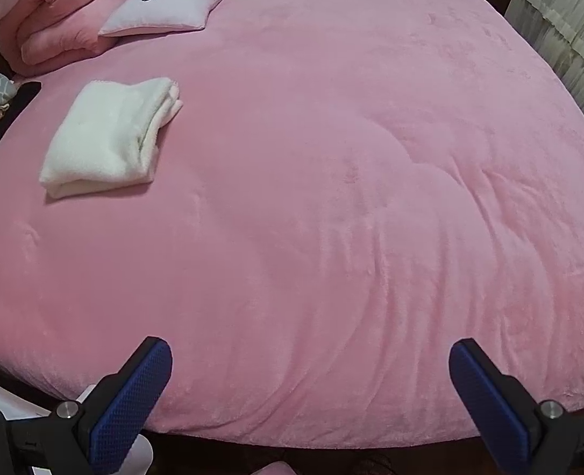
**Find the pink bedspread. Give the pixel, then the depth in meters. (Use absent if it's out of view.)**
(348, 200), 0.562m

**From where this photo was taken, how far away is the surface at (374, 417) (meters)?**
approx. 0.384m

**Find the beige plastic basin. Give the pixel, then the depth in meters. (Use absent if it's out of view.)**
absent

**How far into the scene is the surface at (264, 296), counting from the camera (meters)?**
approx. 0.482m

